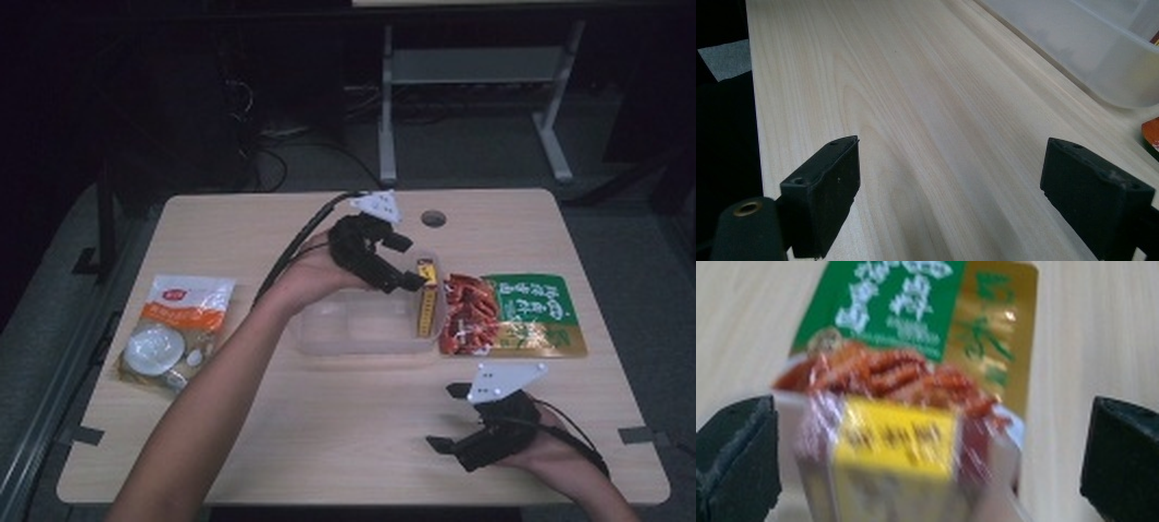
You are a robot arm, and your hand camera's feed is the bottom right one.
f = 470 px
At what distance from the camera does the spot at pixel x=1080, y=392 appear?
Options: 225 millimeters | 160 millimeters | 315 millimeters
315 millimeters
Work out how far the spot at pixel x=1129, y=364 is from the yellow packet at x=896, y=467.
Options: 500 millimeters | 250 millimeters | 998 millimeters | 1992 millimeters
250 millimeters
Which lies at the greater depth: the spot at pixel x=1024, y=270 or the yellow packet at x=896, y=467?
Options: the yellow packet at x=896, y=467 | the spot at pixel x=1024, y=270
the spot at pixel x=1024, y=270
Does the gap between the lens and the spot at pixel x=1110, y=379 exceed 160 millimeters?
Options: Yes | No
Yes
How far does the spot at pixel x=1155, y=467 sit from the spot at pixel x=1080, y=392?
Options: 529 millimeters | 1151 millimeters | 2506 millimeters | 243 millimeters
243 millimeters
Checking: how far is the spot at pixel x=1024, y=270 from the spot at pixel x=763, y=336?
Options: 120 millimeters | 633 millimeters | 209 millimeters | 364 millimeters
209 millimeters
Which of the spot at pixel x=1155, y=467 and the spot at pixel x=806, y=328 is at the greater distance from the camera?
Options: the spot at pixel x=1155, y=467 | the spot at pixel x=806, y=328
the spot at pixel x=806, y=328
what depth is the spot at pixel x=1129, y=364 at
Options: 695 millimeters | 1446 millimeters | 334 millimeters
334 millimeters
